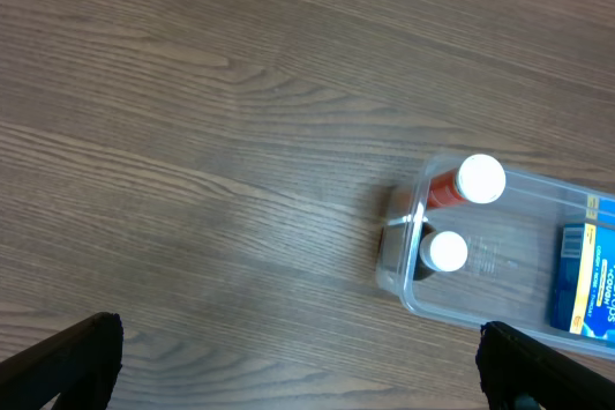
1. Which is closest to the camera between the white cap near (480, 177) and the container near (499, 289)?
the white cap
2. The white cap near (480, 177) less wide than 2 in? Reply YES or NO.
YES
